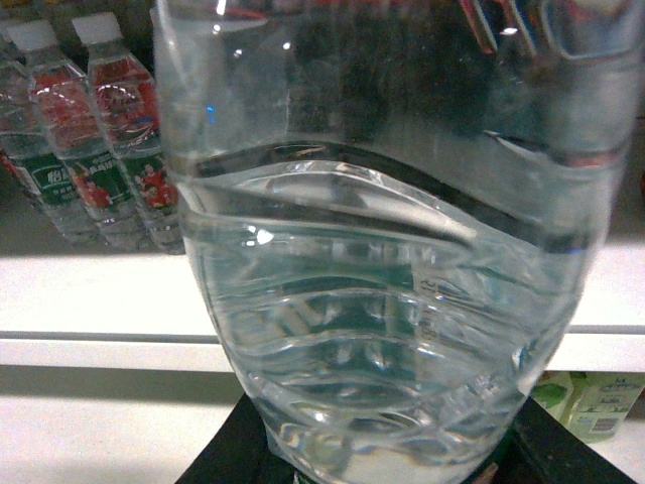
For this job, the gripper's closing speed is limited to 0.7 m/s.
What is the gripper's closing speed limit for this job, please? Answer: The closing speed limit is 0.7 m/s.
Guess how far the white shelf seen at 91,303 is from the lens. Answer in a sentence. Answer: The depth is 387 mm.
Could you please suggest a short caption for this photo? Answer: Clear ribbed container before shelves
Which is further into the scene, pixel 156,358 or the pale green pack seen at 595,404? Tell me briefly. Answer: The pale green pack seen at 595,404, by depth.
Which has the larger distance to the camera, pixel 149,151 or pixel 108,219? Answer in a sentence. Answer: Pixel 108,219 is deeper.
Between pixel 25,331 and the white shelf seen at 91,303, what's the distance? Answer in a sentence. Answer: I get 56 mm.
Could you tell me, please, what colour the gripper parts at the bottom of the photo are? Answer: The gripper parts are black.
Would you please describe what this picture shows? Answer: A large, clear, ribbed container is seen up close above dark gripper parts, with shelves behind it holding labelled bottles and a pale green pack.
